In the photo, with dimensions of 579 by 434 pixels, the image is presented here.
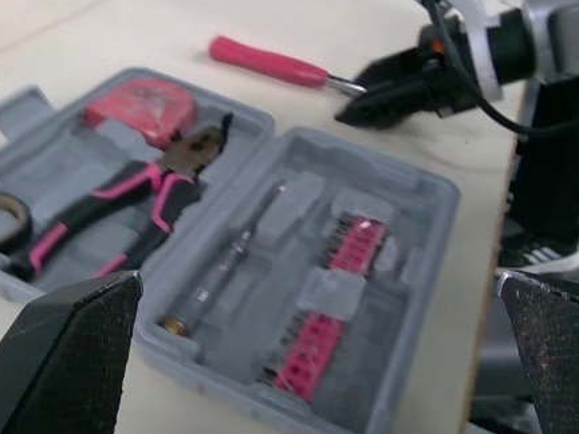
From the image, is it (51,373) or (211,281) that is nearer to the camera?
(51,373)

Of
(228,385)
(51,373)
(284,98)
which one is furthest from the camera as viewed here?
(284,98)

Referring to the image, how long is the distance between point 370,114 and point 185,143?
0.476ft

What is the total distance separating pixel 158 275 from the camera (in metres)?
0.247

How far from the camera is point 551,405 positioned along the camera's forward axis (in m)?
0.085

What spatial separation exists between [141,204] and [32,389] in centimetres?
24.2

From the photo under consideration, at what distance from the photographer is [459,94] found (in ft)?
1.222

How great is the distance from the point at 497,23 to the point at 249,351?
27.6 centimetres

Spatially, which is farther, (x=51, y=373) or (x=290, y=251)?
(x=290, y=251)

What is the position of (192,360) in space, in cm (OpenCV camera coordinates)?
(-4.1, 6.1, 21.9)

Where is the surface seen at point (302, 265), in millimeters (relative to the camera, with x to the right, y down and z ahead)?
(7, 26, 282)

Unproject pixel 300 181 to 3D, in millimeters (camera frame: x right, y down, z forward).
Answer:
(7, -21, 322)

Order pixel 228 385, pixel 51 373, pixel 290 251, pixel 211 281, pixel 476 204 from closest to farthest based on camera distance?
pixel 51 373 < pixel 228 385 < pixel 211 281 < pixel 290 251 < pixel 476 204

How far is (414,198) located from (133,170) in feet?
0.570

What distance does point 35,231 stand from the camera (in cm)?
26.5

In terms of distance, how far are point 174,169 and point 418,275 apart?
0.497ft

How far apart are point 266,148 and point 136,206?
0.093 m

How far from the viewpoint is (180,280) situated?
9.72 inches

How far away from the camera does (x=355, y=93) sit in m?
0.428

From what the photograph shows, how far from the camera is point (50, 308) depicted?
0.237 feet

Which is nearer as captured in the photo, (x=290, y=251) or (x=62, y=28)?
(x=290, y=251)

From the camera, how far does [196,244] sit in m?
0.264

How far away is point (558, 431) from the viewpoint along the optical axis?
0.083 m
